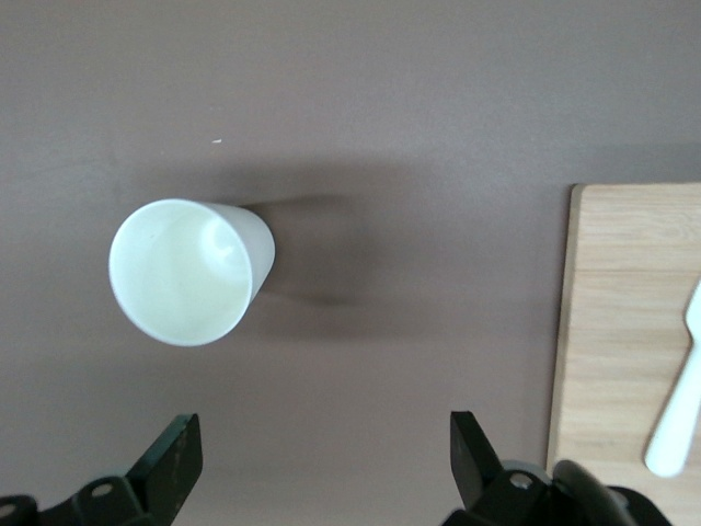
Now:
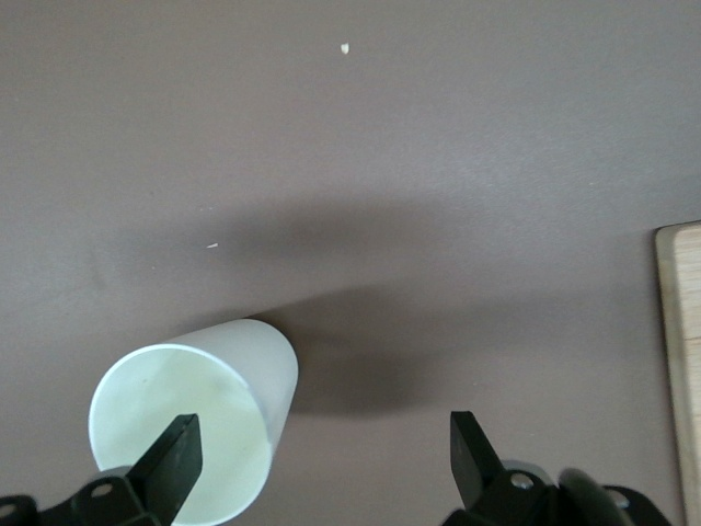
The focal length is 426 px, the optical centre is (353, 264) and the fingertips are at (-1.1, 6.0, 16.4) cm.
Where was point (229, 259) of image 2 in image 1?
[230, 154]
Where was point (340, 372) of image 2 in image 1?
[308, 262]
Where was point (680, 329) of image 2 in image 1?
[574, 262]
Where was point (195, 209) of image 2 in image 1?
[205, 107]
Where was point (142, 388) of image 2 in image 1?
[150, 242]
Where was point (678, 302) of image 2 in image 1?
[576, 241]
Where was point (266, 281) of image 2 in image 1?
[259, 178]
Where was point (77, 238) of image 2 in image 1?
[96, 115]
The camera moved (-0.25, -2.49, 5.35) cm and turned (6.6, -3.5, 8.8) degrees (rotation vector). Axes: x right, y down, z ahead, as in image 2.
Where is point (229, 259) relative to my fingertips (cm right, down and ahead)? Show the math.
Same point in image 1: (230, 154)
Lens distortion: small
With the camera's turn undone = (230, 154) rotated by (-6.6, 3.5, -8.8) degrees = (249, 223)
Shift in y = 223 - 259 = -36 px
Pixels from centre = 223 - 264 = -41 px
Depth = (focal length * move down - pixels from centre * move ahead) / shift = (426 * (-2.49) - (-41) * 5.35) / (-36) = (-1060.74 - (-219.35)) / (-36) = -841.39 / (-36) = 23.4 cm
Right of the camera = (x - centre x) * depth / focal length = (229 - 353) * 23.4 / 426 = -6.8 cm
Down from the camera = (y - centre y) * depth / focal length = (259 - 264) * 23.4 / 426 = -0.3 cm
Offset = (right, down, depth) - fingertips = (-6.8, -0.3, 23.4) - (-1.1, 6.0, 16.4) = (-5.7, -6.3, 7.0) cm
Between the fingers? no
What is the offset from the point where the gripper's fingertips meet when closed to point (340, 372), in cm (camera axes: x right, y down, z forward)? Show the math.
Same point in image 1: (308, 262)
Lens distortion: small
With the camera's turn undone = (308, 262) rotated by (-6.6, 3.5, -8.8) degrees = (338, 316)
Shift in y = 316 - 372 = -56 px
Pixels from centre = 316 - 264 = 52 px
Depth = (focal length * move down - pixels from centre * move ahead) / shift = (426 * (-2.49) - 52 * 5.35) / (-56) = (-1060.74 - 278.2) / (-56) = -1338.94 / (-56) = 23.9 cm
Right of the camera = (x - centre x) * depth / focal length = (340 - 353) * 23.9 / 426 = -0.7 cm
Down from the camera = (y - centre y) * depth / focal length = (372 - 264) * 23.9 / 426 = 6.1 cm
Offset = (right, down, depth) - fingertips = (-0.7, 6.1, 23.9) - (-1.1, 6.0, 16.4) = (0.4, 0.1, 7.5) cm
Between the fingers? no
